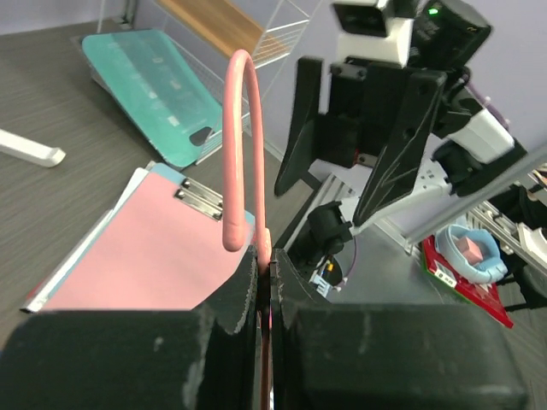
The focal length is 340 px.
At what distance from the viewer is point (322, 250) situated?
65.1cm

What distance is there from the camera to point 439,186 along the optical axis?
56.4cm

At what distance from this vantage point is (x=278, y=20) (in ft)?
2.572

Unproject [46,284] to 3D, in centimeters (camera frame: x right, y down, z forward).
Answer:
(-31.2, 10.7, 45.4)

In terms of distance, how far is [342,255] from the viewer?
0.795 meters

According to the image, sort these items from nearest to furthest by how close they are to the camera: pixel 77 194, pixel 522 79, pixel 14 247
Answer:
pixel 14 247 < pixel 77 194 < pixel 522 79

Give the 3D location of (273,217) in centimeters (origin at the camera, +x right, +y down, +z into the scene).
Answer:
(-0.3, 2.4, 75.8)

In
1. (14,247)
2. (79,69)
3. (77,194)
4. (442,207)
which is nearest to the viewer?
(14,247)

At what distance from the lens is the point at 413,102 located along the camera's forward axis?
0.246m

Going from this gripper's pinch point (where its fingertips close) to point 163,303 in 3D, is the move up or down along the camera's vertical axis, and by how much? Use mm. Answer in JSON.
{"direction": "down", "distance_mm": 129}

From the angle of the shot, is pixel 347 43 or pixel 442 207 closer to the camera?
pixel 347 43

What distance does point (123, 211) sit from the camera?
56.1 centimetres

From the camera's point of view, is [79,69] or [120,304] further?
[79,69]

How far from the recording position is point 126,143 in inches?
26.47

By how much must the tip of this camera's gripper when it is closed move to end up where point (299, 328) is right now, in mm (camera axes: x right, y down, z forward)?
(6, -4, -110)

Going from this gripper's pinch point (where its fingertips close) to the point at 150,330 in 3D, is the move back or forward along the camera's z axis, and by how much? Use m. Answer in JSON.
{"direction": "back", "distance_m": 0.117}

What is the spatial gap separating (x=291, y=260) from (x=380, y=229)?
0.347 metres

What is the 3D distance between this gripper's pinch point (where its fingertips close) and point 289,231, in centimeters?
61.1

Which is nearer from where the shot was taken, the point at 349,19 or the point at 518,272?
the point at 349,19

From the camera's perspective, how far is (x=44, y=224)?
0.511 metres

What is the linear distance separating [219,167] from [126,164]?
199 millimetres

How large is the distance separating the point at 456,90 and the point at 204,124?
569 mm

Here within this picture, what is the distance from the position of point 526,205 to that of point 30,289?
174.0cm

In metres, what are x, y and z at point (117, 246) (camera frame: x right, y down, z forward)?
(-0.246, 0.062, 0.523)

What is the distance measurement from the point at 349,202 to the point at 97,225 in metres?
0.438

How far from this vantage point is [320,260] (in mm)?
702

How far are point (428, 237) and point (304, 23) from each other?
2.199 feet
